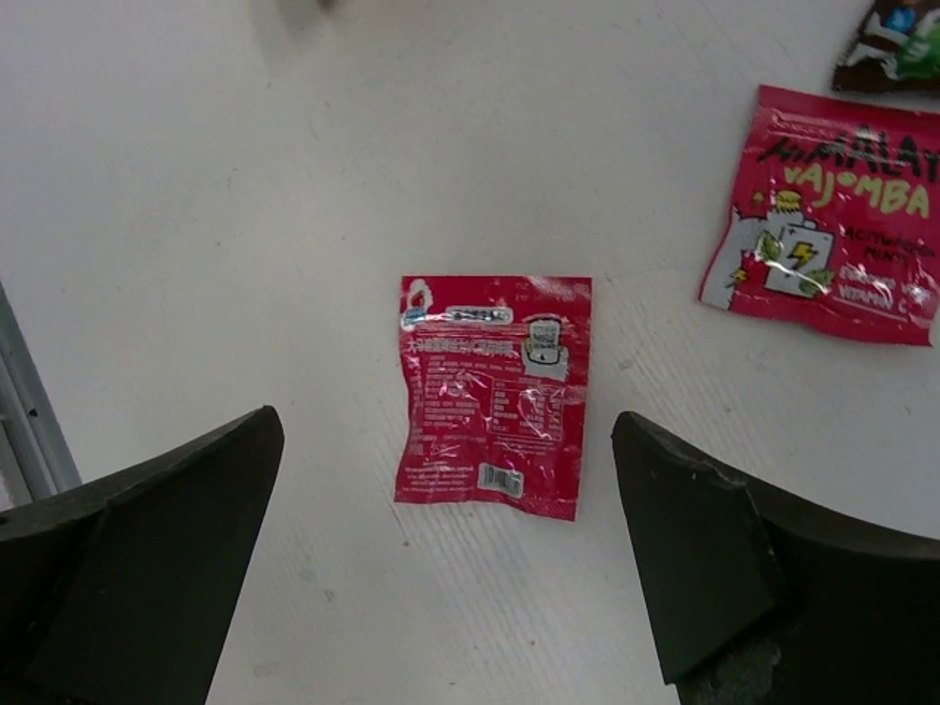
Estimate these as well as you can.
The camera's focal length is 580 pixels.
Operator: Which side would I find the dark candy wrapper at (892, 55) on relative to my fingers, left or right?
[A] left
[B] right
Robot: [B]
Operator: how far left or right do the fingers have to go to be in line with the red pouch at (494, 345)
Use mm. Roughly is fine.
Robot: 17 millimetres right
